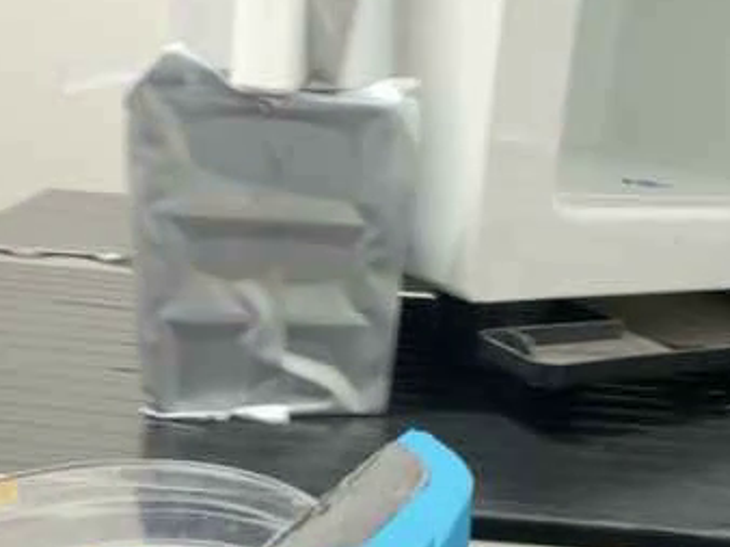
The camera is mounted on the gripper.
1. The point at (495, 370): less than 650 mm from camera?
yes
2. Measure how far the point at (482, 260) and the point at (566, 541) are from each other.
113 mm
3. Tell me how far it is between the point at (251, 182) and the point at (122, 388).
102 mm
